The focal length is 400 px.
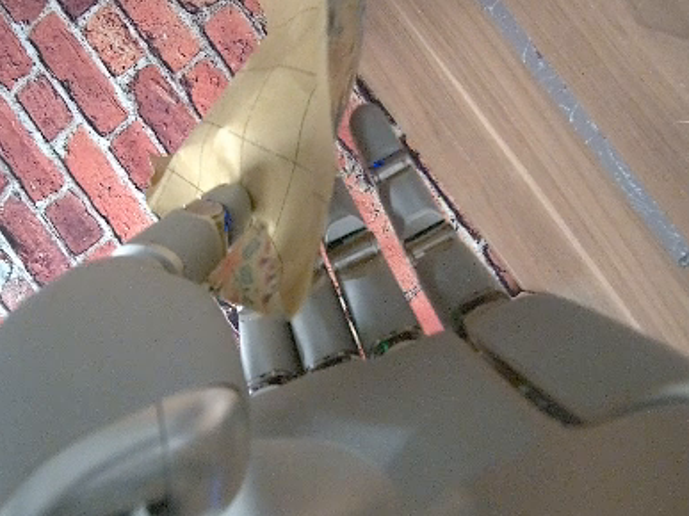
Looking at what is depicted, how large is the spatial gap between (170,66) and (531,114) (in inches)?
18.50

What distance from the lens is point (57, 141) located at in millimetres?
529

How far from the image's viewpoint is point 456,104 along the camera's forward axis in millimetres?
448

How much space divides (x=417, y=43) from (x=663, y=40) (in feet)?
0.75

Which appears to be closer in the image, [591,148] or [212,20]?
[591,148]

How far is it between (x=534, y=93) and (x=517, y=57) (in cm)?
3.1

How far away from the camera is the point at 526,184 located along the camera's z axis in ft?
1.47

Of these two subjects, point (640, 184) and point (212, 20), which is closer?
point (640, 184)

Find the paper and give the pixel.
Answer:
(273,153)

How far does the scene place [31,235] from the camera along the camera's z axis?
0.53 meters

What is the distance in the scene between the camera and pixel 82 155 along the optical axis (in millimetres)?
535

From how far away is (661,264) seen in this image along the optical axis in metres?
0.37

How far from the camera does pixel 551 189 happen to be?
421mm

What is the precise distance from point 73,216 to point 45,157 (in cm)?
9.0

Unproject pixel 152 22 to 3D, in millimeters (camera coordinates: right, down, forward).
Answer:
(-281, -315, 545)

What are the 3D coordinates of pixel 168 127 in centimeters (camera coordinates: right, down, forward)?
(-26.0, -17.7, 55.2)

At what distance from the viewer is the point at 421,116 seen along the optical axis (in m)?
0.53

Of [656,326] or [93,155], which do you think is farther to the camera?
[93,155]
